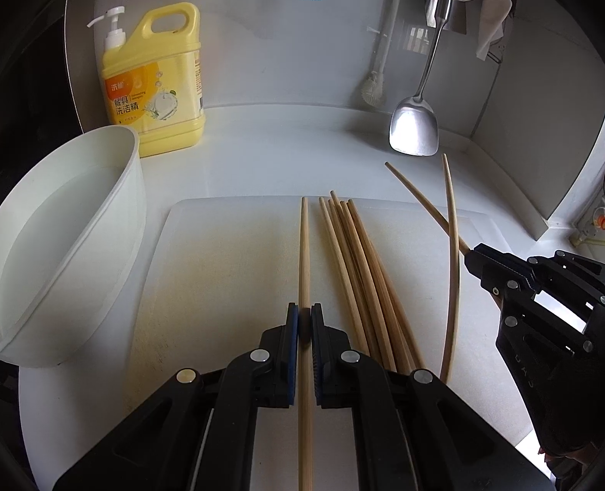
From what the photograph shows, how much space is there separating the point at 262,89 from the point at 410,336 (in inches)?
15.00

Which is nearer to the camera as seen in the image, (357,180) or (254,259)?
(254,259)

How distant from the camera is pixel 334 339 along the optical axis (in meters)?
0.09

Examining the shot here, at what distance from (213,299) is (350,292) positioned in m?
0.09

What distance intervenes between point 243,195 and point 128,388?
0.664 feet

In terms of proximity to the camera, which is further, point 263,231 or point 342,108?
point 342,108

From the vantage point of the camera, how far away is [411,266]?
0.598 ft

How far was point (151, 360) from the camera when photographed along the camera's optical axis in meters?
0.12

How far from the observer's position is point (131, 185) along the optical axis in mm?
140

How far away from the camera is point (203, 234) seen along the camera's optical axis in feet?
0.60

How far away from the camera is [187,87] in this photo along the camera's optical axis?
0.22 meters

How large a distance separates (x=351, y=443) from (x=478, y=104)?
1.988 ft

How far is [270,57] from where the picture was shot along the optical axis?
0.27 m

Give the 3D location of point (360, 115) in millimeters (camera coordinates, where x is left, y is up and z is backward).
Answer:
(-99, 227, -357)

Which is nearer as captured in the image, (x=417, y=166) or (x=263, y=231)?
(x=263, y=231)

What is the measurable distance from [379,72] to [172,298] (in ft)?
1.35

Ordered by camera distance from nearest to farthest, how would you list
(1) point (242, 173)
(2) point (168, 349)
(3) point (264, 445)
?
(3) point (264, 445) → (2) point (168, 349) → (1) point (242, 173)

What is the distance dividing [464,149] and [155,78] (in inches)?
23.46

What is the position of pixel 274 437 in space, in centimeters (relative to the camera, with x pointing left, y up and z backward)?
(1.6, -10.7, -9.9)

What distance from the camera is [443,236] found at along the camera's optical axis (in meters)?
0.21

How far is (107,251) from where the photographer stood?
0.12 meters

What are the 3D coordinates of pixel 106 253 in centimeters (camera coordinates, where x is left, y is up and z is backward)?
(13.0, -0.5, -11.6)

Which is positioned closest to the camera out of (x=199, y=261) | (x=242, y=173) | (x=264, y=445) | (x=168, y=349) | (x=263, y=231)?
(x=264, y=445)
